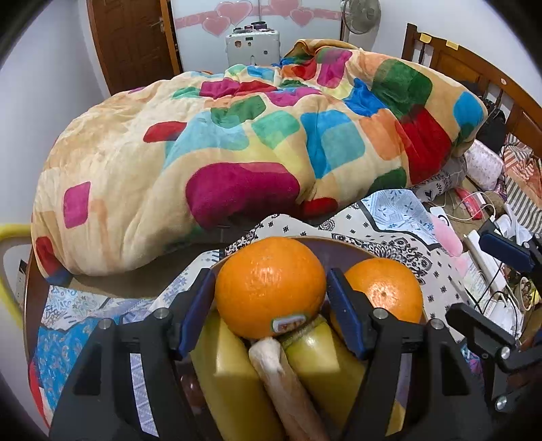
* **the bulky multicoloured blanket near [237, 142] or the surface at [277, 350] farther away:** the bulky multicoloured blanket near [237, 142]
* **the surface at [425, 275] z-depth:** 14.3 centimetres
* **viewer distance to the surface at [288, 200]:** 28.4 centimetres
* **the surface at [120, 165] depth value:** 28.8 centimetres
